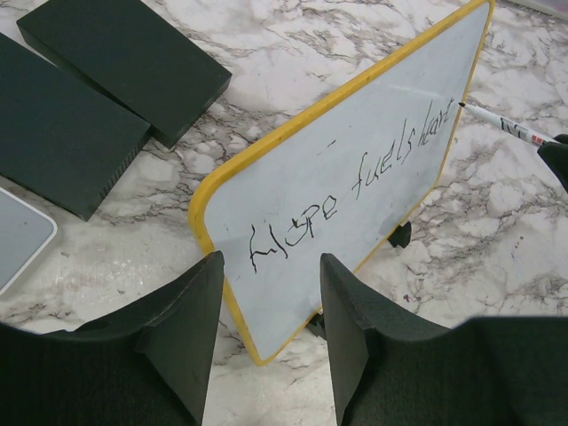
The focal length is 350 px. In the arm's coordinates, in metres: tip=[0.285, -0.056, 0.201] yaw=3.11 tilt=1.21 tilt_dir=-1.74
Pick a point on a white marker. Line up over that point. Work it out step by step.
White marker: pixel (531, 137)
Where the gripper would land: (242, 277)
Gap right in the image ≈ 0.233 m
Gap up in the image ≈ 0.123 m
Image right, in the arm's axes = (cos(yaw), sin(yaw)) = (cos(3.11), sin(3.11)) = (-1.000, 0.032)
Image up, in the arm's axes = (-sin(yaw), cos(yaw)) = (-0.032, -1.000)
Move = gap right · image right + gap up · image up = 0.233 · (-1.000, 0.032) + 0.123 · (-0.032, -1.000) = (-0.237, -0.116) m
Target = tip + move = (0.285, -0.056) + (-0.237, -0.116) = (0.048, -0.172) m
Length of the move = √((-0.237)² + (-0.116)²) = 0.264 m
Already lined up (within 0.02 m)? 0.264 ≥ 0.02, so no
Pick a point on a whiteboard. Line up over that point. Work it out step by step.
Whiteboard: pixel (328, 185)
Where the gripper would land: (242, 277)
Gap right in the image ≈ 0.051 m
Gap up in the image ≈ 0.059 m
Image right, in the arm's axes = (cos(yaw), sin(yaw)) = (cos(3.11), sin(3.11)) = (-1.000, 0.032)
Image up, in the arm's axes = (-sin(yaw), cos(yaw)) = (-0.032, -1.000)
Move = gap right · image right + gap up · image up = 0.051 · (-1.000, 0.032) + 0.059 · (-0.032, -1.000) = (-0.053, -0.057) m
Target = tip + move = (0.285, -0.056) + (-0.053, -0.057) = (0.232, -0.113) m
Length of the move = √((-0.053)² + (-0.057)²) = 0.078 m
Already lined up (within 0.02 m)? 0.078 ≥ 0.02, so no
